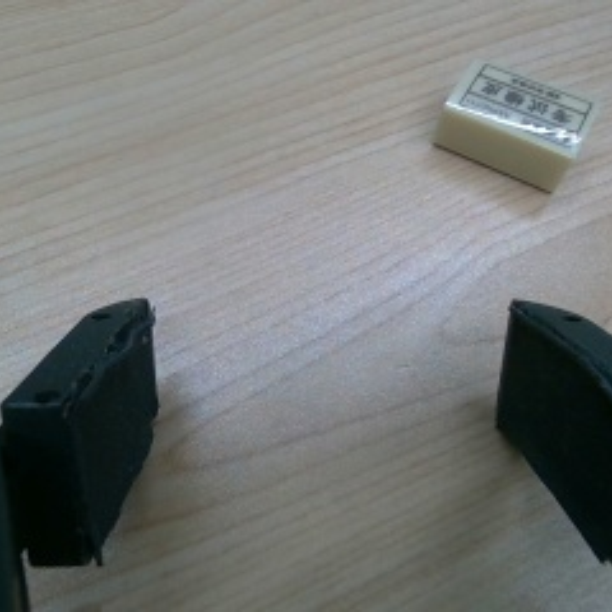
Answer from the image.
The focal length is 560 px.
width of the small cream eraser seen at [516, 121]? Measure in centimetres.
3.2 cm
